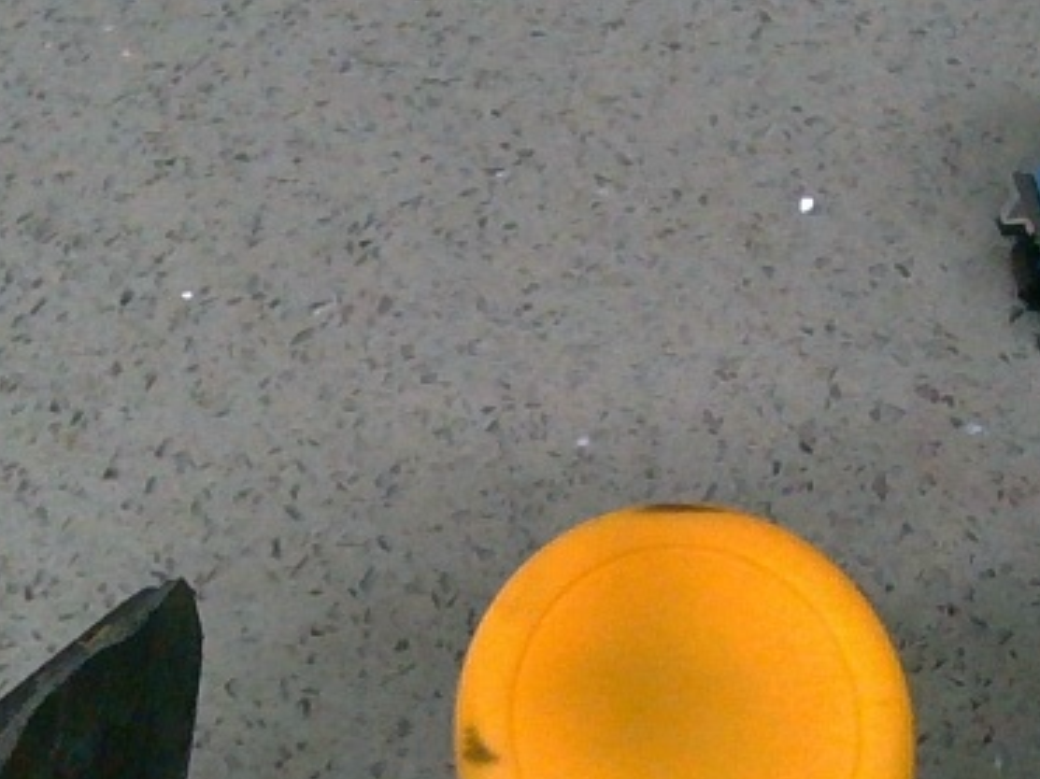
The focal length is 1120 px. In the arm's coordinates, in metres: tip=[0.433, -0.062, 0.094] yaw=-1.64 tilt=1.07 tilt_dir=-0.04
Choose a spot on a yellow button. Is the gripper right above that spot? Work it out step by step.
Yellow button: pixel (682, 741)
Where the gripper would land: (655, 575)
Error right in the picture ≈ 0.001 m
Error up in the picture ≈ -0.016 m
Picture right, in the arm's axes = (cos(yaw), sin(yaw)) = (cos(-1.64), sin(-1.64)) = (-0.069, -0.998)
Picture up, in the arm's axes = (-sin(yaw), cos(yaw)) = (0.998, -0.069)
Move = error right * picture right + error up * picture up = 0.001 * (-0.069, -0.998) + (-0.016) * (0.998, -0.069) = (-0.016, 0.000) m
Goal = tip + move = (0.433, -0.062) + (-0.016, 0.000) = (0.417, -0.062) m
Distance to move = sqrt((-0.016)^2 + 0.000^2) = 0.016 m
Lined up (within 0.02 m)? 0.016 < 0.02, so yes
